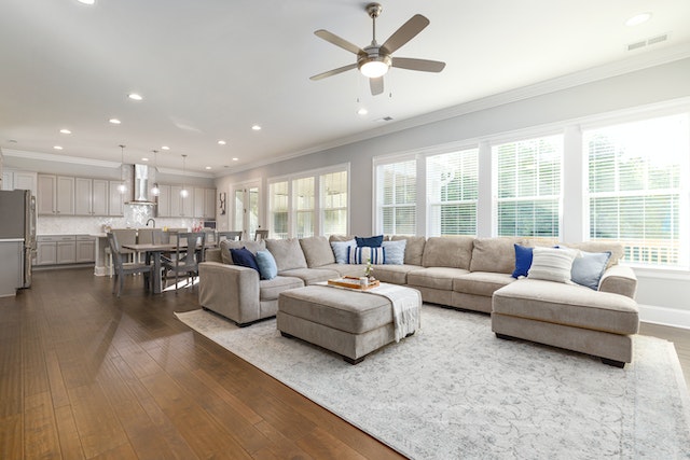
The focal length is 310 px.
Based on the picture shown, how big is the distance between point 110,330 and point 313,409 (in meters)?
2.65

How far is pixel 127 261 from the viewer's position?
6809mm

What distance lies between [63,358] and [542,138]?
5.74 m

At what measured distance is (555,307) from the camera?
8.67 ft

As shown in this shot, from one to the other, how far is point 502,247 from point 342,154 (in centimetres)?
382

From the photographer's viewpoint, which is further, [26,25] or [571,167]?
[571,167]

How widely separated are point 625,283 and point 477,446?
2188 millimetres

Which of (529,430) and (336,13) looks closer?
(529,430)

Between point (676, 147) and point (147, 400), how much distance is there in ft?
17.8

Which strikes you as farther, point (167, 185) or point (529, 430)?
point (167, 185)

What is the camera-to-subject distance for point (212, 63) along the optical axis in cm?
351

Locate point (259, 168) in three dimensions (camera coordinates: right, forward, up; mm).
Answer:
(-2434, 8875, 1745)

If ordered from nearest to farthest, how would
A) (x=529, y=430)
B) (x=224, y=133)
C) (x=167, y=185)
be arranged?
(x=529, y=430) → (x=224, y=133) → (x=167, y=185)

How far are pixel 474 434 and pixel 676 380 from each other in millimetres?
1719

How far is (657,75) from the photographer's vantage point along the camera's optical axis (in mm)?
3443

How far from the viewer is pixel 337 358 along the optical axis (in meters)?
2.57

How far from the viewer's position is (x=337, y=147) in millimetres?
6801

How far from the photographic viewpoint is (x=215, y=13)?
2678mm

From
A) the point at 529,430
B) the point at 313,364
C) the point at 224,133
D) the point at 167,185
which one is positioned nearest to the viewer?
the point at 529,430

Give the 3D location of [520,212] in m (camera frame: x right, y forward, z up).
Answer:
(2.50, 4.46, 0.25)

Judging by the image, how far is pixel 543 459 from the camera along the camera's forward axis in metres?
1.46

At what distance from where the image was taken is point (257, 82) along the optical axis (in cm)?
400

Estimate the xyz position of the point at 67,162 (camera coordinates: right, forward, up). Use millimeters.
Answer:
(-7135, 8031, 1746)
